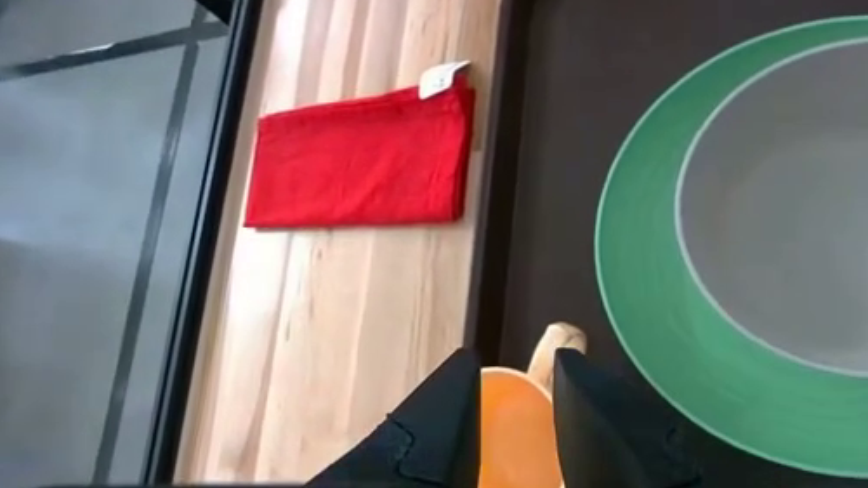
How far apart are the jaw tips and the cup at pixel column 511, row 459? Approximately 22.8 centimeters.
